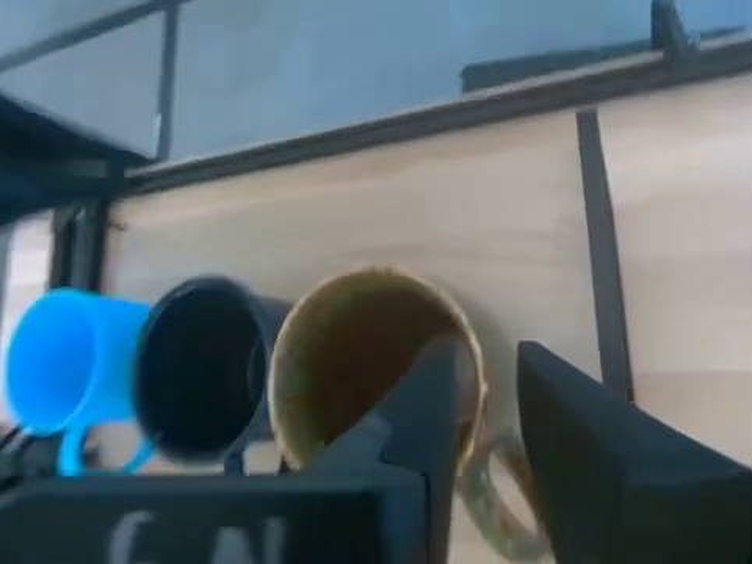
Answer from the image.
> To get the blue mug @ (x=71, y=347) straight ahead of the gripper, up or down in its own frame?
down
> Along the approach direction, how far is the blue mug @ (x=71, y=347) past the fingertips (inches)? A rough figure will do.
8 in
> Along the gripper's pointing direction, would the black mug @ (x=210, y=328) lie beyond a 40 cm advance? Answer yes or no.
no
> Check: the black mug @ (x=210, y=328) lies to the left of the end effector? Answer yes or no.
yes
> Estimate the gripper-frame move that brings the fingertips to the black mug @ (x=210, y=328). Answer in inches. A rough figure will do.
6 in to the left / 3 in down / 8 in forward
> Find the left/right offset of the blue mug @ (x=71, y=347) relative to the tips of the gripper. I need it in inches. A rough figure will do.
10 in to the left
